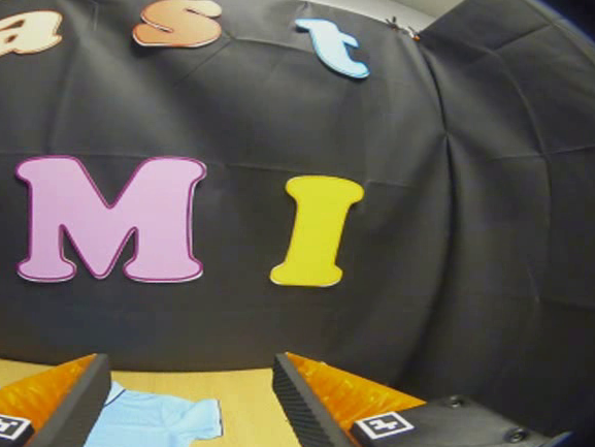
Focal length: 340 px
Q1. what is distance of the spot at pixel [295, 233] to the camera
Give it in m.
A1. Its depth is about 0.694 m.

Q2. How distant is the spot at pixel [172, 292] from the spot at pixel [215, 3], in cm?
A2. About 74.6 cm apart.

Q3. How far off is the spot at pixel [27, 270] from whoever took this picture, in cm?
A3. It's about 47.7 cm away.

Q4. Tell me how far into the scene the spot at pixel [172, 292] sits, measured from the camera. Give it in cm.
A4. 60.6 cm or so.

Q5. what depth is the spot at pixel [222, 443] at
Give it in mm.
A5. That's 482 mm.

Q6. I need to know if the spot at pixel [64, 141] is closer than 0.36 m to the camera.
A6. no

